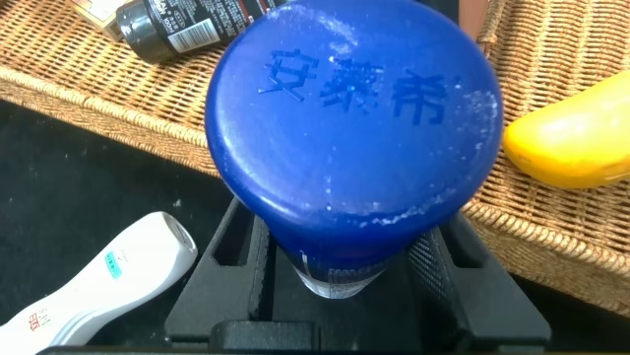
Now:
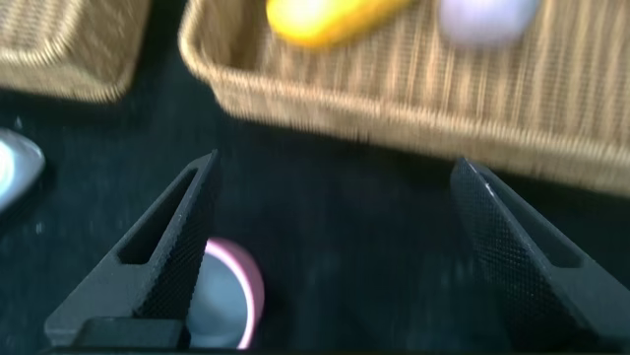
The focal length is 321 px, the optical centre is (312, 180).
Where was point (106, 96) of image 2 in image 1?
hidden
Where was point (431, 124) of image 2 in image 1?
out of view
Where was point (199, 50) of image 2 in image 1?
hidden
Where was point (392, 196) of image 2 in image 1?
out of view
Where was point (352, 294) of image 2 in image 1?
out of view
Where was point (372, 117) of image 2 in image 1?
out of view
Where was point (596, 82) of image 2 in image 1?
out of view
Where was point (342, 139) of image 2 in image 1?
[587, 306]
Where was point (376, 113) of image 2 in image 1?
out of view
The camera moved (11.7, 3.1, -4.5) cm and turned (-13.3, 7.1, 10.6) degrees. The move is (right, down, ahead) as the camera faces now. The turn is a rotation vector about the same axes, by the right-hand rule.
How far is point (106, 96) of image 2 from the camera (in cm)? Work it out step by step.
In image 1: hidden, so can't triangulate
Depth: about 25.8 cm
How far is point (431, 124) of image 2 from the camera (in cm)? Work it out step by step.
In image 1: out of view, so can't triangulate
Depth: about 18.8 cm
